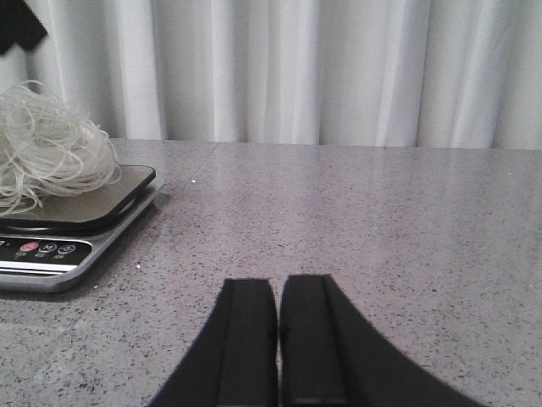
**Question:** does the spot at (538, 318) sit further than 20 cm away from the lens
Answer yes or no.
**Answer:** yes

**Question:** Depth to the spot at (387, 141), please. Give it in cm.
**Answer:** 71.5 cm

**Question:** The spot at (278, 123) is how far from the camera, in cm?
**Answer:** 73.0 cm

**Question:** Now determine: the spot at (524, 369) or the spot at (378, 206), which is farther from the camera?
**Answer:** the spot at (378, 206)

**Question:** What's the camera's distance to the spot at (362, 393), in cm?
**Answer:** 6.3 cm

**Question:** Depth estimate for the spot at (337, 395), please. Give it in cm.
**Answer:** 6.8 cm

